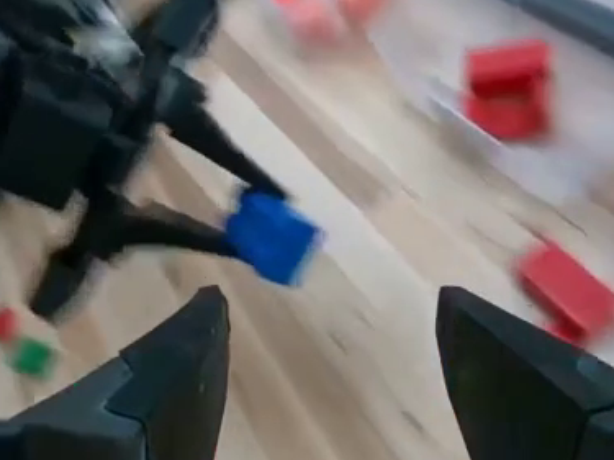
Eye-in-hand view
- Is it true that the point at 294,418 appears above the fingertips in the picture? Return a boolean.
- False
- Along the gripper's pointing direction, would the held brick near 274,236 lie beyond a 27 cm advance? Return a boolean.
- False
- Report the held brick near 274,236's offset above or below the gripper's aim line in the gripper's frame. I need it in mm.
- 35 mm down
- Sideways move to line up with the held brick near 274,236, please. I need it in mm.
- 12 mm to the left
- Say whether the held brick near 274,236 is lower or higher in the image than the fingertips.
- Higher
